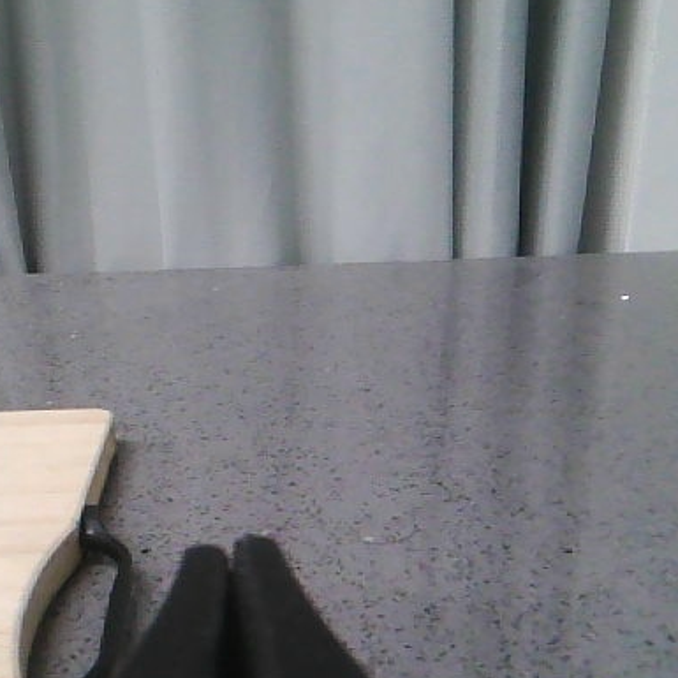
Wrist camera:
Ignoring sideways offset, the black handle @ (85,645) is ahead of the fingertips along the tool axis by 120 millimetres.
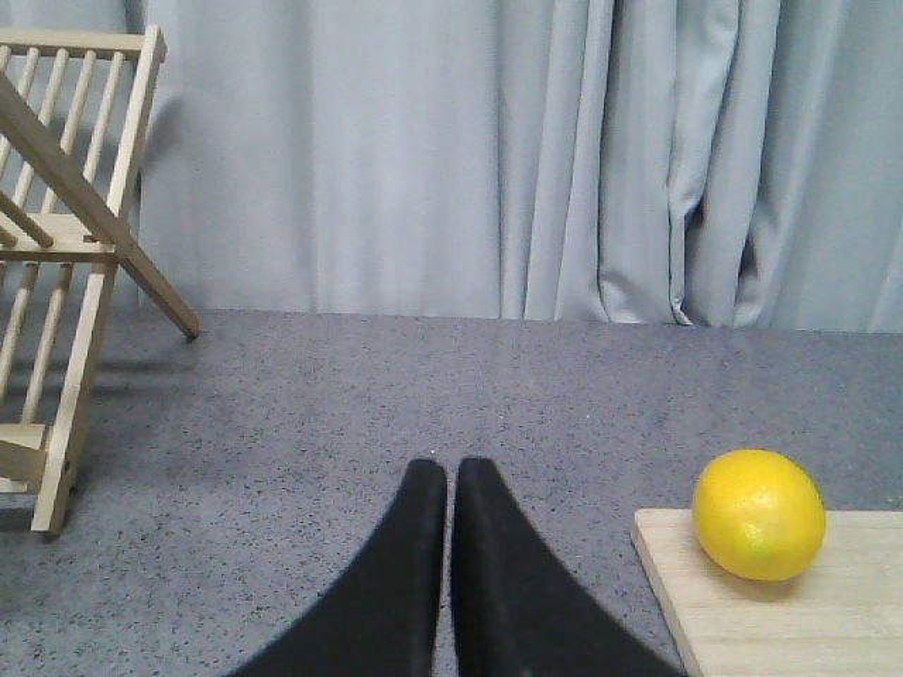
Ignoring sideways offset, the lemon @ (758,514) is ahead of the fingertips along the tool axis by 194 millimetres.
